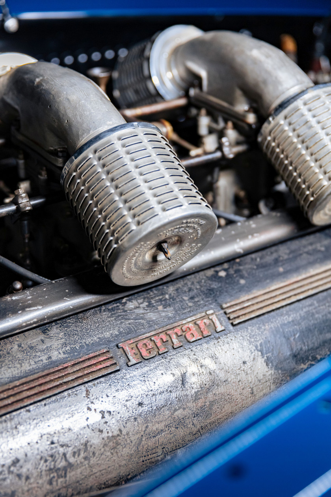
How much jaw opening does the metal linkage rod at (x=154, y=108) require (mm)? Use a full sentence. The breadth of the metal linkage rod at (x=154, y=108) is about 11 mm.
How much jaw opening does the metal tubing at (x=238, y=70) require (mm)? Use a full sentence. The breadth of the metal tubing at (x=238, y=70) is about 70 mm.
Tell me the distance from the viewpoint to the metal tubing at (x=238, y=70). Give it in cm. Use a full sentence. Relative to the camera, the metal tubing at (x=238, y=70) sits at a depth of 69 cm.
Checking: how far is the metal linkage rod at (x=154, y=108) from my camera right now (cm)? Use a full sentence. The metal linkage rod at (x=154, y=108) has a depth from the camera of 74 cm.
